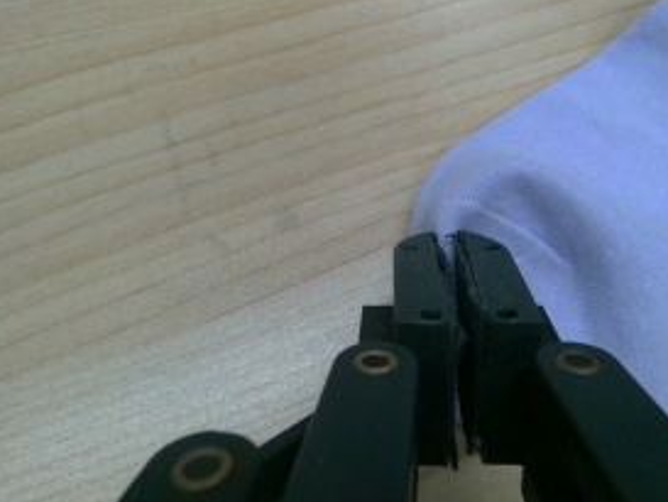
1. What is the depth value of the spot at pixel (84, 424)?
11.0 cm or so.
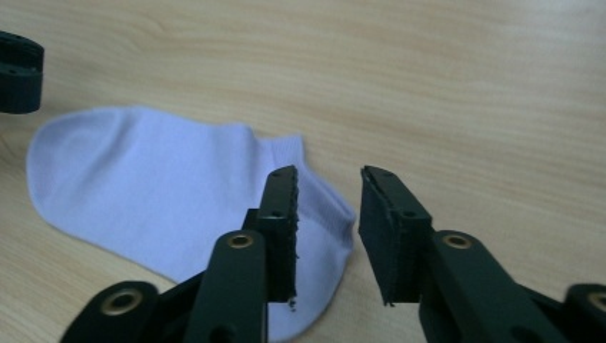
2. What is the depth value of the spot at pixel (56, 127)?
18.3 cm or so.
